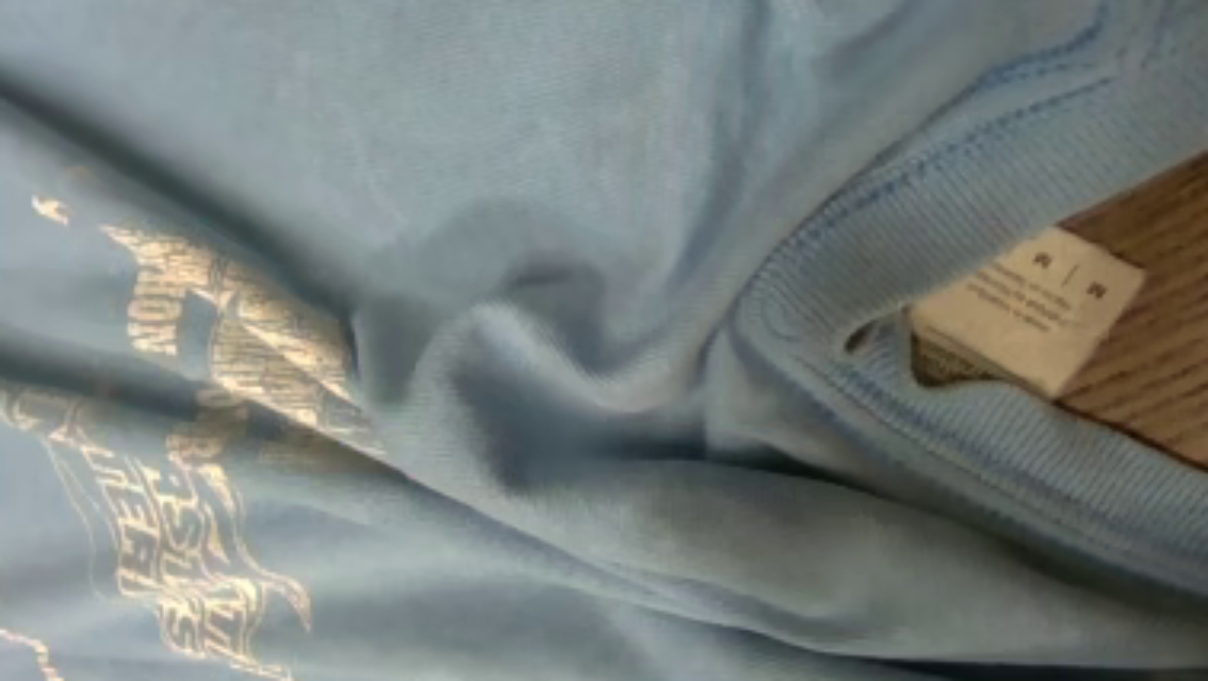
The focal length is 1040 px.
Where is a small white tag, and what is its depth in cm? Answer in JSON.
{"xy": [1021, 318], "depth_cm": 15.6}
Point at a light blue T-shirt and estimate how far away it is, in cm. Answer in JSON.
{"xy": [289, 203], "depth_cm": 19.4}
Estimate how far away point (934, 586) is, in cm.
16.9
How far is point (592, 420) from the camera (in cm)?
18.5
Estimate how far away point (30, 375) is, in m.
0.241
